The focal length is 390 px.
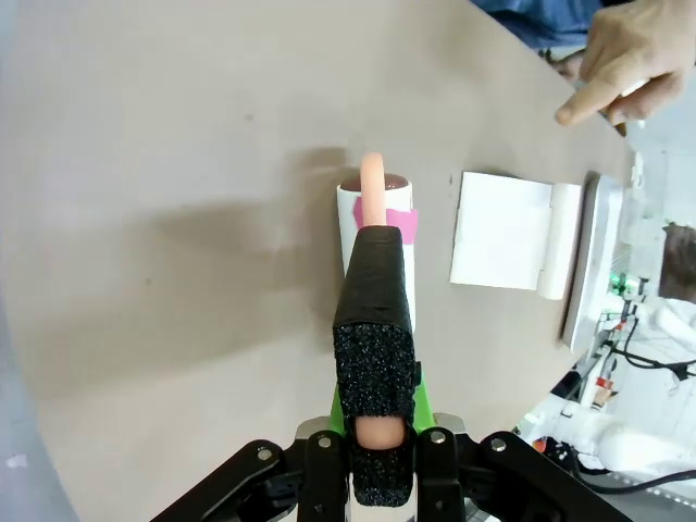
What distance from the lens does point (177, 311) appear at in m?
0.19

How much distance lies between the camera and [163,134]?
0.17 meters

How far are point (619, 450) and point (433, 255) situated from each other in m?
0.84

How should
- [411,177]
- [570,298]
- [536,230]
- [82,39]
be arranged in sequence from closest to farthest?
[82,39], [411,177], [536,230], [570,298]

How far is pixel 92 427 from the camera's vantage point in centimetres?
16.9

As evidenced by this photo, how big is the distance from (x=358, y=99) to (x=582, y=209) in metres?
0.56

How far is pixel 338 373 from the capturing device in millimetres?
98

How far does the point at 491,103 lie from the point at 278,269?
0.878 feet

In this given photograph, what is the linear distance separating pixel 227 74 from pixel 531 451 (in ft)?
0.68

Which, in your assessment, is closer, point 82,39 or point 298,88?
point 82,39

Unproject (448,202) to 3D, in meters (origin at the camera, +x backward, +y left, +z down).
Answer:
(-0.330, -0.087, -0.055)

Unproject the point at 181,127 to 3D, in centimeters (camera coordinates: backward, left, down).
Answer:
(-17.3, 8.1, -6.8)

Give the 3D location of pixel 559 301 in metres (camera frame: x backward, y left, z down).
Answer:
(-0.629, -0.374, 0.062)

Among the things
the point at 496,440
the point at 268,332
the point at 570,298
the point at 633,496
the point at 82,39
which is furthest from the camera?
the point at 633,496

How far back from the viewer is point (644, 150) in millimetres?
2666

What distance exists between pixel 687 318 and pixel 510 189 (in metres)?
1.96

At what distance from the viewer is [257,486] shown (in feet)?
0.28

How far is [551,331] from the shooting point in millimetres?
639

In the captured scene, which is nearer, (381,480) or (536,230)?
(381,480)

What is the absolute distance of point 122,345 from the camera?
0.577 feet

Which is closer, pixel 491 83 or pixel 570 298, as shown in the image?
pixel 491 83

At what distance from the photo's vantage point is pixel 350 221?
8.59 inches

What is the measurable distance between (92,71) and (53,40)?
0.086 ft
